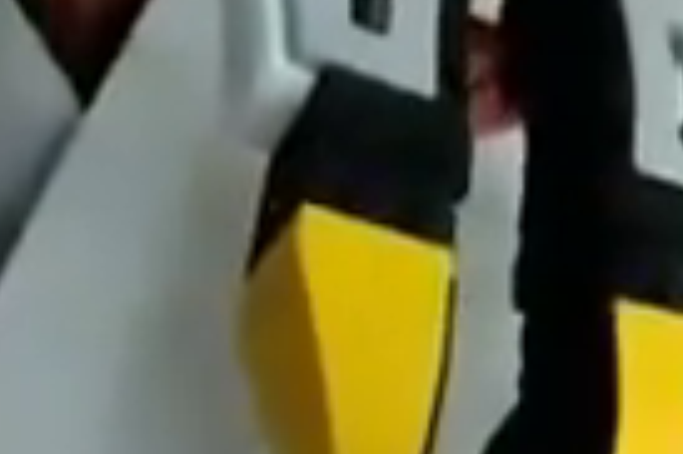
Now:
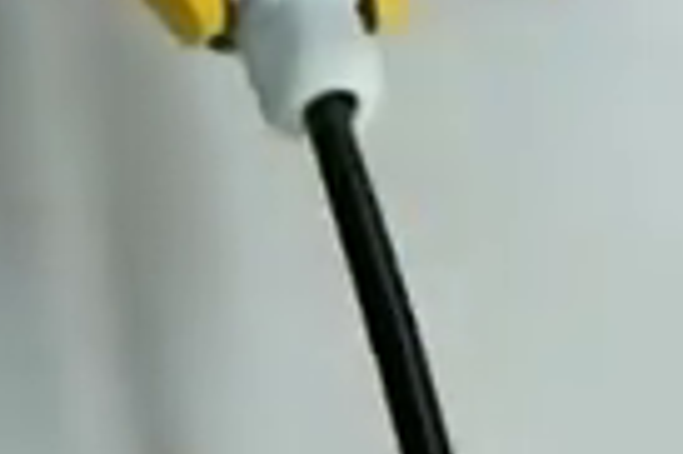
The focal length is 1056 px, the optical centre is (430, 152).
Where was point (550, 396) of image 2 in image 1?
out of view
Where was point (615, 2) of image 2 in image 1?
out of view
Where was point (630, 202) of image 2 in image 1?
out of view
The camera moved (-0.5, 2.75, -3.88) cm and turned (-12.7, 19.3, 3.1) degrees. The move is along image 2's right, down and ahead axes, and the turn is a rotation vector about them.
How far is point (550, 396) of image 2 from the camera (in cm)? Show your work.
Same point in image 1: out of view, so can't triangulate
Depth by eye ≈ 22.1 cm
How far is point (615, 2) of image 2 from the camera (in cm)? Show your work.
Same point in image 1: out of view, so can't triangulate
Depth by eye ≈ 33.4 cm
